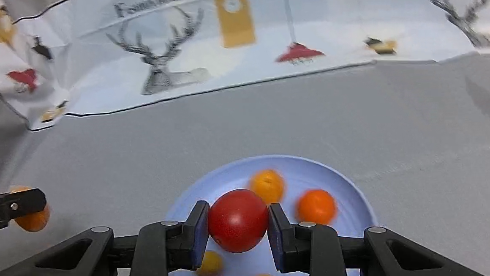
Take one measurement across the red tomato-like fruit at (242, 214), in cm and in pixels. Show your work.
True size ~ 2.8 cm
Opposite edges: (218, 244), (258, 196)
Apparent size = sqrt((258 - 218)**2 + (244 - 196)**2) = 62 px
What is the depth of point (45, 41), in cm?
53.7
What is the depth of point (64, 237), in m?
0.325
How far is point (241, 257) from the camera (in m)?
0.274
